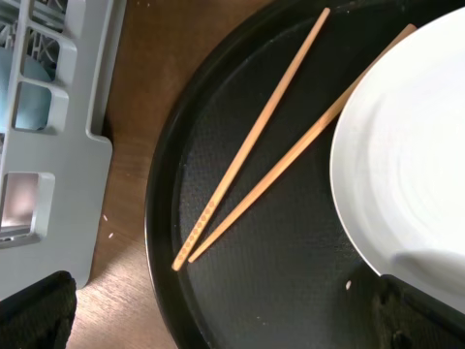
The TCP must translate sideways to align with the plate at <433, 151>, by 135 millimetres right.
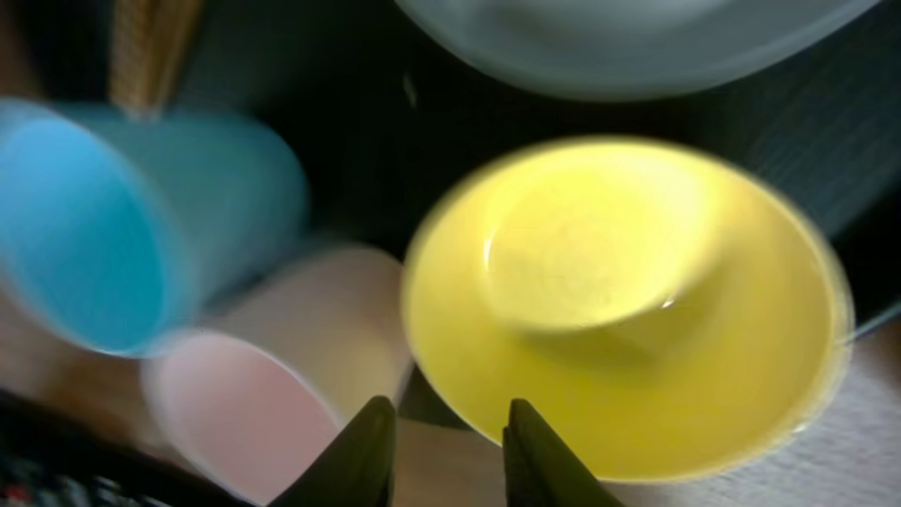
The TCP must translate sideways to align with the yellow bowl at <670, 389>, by 83 millimetres right.
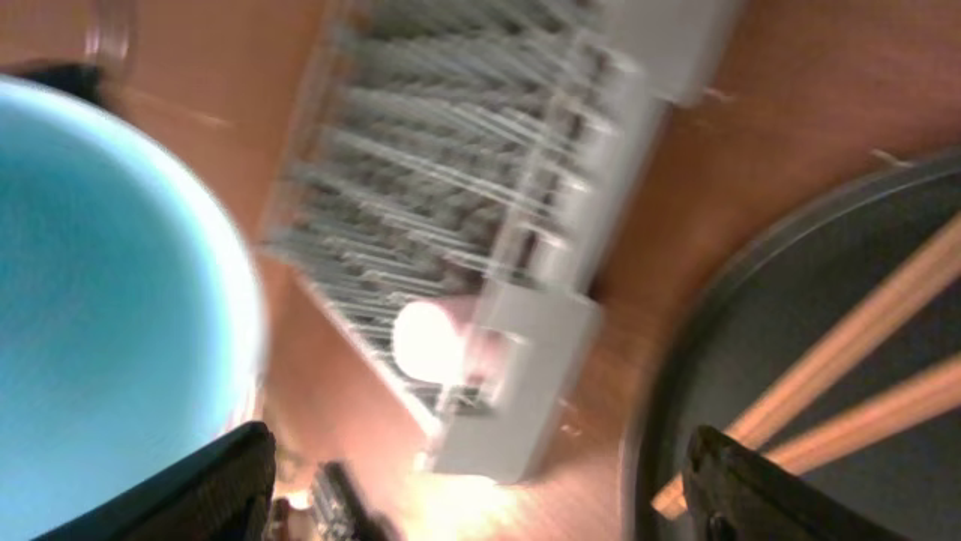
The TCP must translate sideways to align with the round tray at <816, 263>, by 183 millimetres right.
